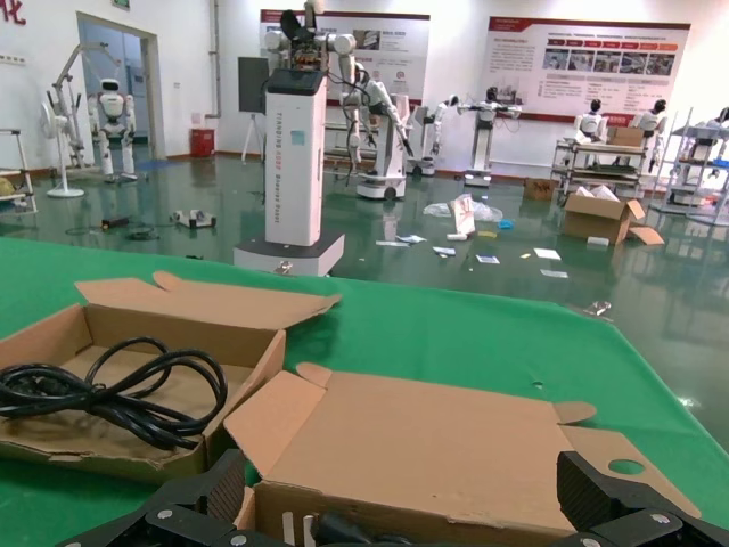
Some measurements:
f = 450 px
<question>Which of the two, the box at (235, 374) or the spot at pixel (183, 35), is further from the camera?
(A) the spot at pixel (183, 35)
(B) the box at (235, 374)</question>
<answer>(A)</answer>
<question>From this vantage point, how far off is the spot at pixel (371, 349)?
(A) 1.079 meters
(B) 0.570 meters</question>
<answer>(B)</answer>
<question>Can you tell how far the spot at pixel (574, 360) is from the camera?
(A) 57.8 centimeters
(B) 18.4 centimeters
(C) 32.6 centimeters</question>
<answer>(A)</answer>
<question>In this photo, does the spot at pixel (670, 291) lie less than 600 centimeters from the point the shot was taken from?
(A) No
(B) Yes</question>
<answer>(B)</answer>
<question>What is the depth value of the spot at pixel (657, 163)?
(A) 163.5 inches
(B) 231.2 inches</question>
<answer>(B)</answer>
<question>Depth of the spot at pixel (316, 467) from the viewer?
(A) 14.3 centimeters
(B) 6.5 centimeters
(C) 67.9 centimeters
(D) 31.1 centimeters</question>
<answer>(D)</answer>
